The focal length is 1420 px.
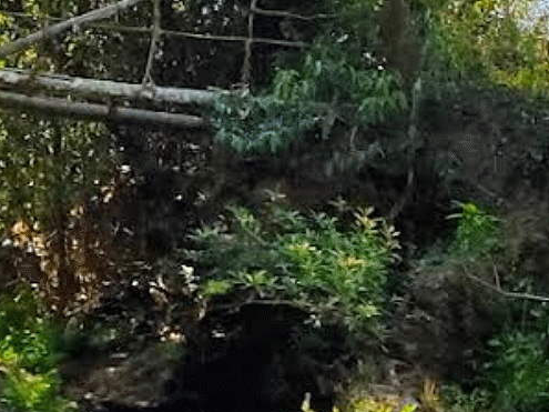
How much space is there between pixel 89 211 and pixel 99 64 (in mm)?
1053

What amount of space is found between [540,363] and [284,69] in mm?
2479

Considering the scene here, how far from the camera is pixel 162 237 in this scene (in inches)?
384

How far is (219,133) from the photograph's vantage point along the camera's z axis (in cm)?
877

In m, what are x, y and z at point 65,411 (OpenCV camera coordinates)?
(-1.25, 1.24, 8.50)

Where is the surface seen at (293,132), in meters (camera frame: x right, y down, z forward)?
(0.11, -0.45, 8.69)

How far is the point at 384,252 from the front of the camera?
320 inches

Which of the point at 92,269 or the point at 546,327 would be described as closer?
the point at 546,327

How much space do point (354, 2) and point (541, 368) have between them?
270cm

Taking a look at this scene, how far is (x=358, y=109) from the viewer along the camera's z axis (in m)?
8.80

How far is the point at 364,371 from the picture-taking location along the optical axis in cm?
807

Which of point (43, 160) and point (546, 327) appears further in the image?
point (43, 160)

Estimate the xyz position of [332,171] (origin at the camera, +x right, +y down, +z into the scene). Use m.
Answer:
(0.35, -0.22, 8.92)

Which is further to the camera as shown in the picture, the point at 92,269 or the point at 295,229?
the point at 92,269

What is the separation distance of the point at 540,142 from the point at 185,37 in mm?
2494

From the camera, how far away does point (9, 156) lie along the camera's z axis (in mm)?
9898

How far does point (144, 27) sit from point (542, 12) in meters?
3.11

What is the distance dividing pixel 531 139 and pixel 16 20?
11.6ft

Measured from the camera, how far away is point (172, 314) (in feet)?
30.7

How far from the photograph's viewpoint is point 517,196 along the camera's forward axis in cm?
888

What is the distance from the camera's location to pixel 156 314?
9.59 meters
